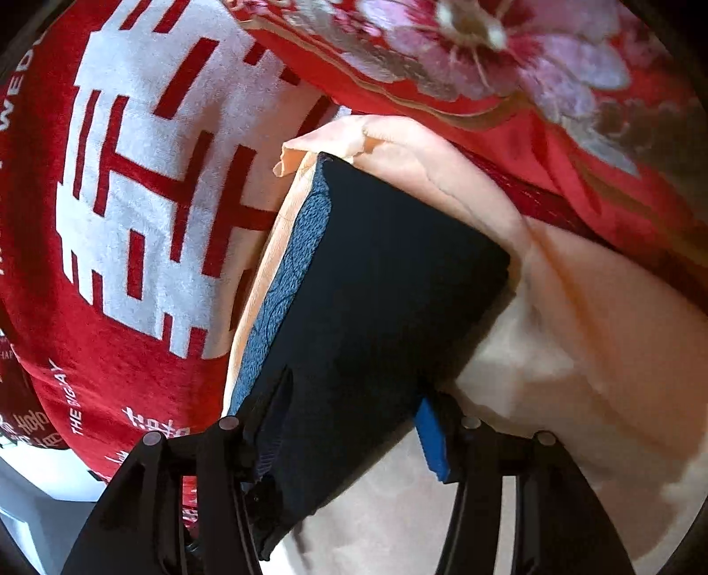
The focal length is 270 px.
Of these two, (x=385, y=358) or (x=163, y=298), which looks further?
(x=163, y=298)

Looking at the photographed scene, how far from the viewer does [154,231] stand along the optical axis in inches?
7.68

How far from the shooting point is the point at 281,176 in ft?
0.709

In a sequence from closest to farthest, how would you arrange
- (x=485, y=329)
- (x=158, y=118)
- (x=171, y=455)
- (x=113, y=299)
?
1. (x=171, y=455)
2. (x=485, y=329)
3. (x=158, y=118)
4. (x=113, y=299)

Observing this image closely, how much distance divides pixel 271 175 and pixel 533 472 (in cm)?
25.6

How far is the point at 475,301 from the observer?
3.60 inches

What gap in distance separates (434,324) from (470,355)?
0.068ft

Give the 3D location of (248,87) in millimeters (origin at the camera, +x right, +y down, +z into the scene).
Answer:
(-79, -174, 158)

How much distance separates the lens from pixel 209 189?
0.197m

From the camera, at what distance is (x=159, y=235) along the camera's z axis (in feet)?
0.655

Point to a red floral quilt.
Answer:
(509, 67)

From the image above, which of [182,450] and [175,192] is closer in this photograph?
[182,450]

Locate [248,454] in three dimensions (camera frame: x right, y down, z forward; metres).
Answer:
(-0.028, 0.043, 0.065)

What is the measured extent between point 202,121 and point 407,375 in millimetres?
230

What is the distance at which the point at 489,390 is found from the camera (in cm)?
9.0

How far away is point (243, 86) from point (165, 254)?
0.166 m

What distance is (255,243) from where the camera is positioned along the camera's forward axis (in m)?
0.244

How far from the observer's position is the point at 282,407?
3.57 inches
